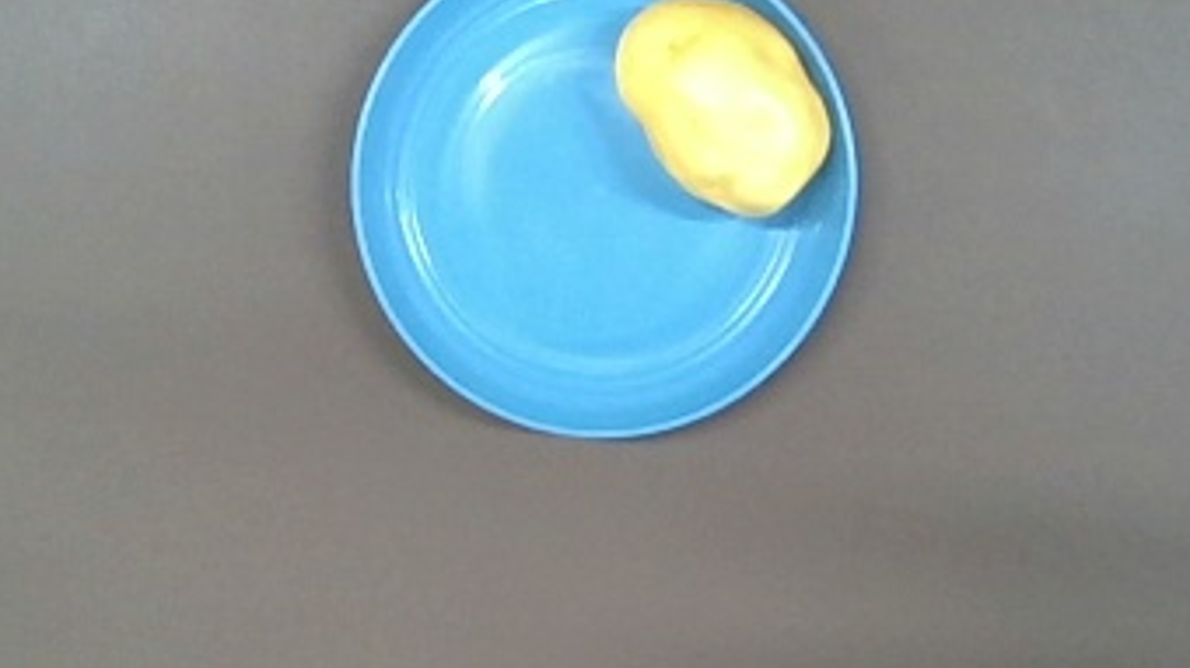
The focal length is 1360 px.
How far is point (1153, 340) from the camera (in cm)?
55.7
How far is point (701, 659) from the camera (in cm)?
57.8
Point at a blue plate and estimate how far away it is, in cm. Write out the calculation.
Position in the image: (586, 302)
Endpoints: (355, 183), (855, 183)
Size in pixels = 855 - 355 = 500 px
Physical size: about 20.0 cm
Distance = focal length * physical size / size in pixels = 1360 * 20.0 / 500 = 54.4 cm
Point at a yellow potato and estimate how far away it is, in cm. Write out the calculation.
Position in the image: (726, 103)
Endpoints: (664, 2), (787, 206)
Size in pixels = sqrt((787 - 664)^2 + (206 - 2)^2) = 238 px
Physical size: about 9.0 cm
Distance = focal length * physical size / size in pixels = 1360 * 9.0 / 238 = 51.4 cm
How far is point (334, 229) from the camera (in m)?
0.560
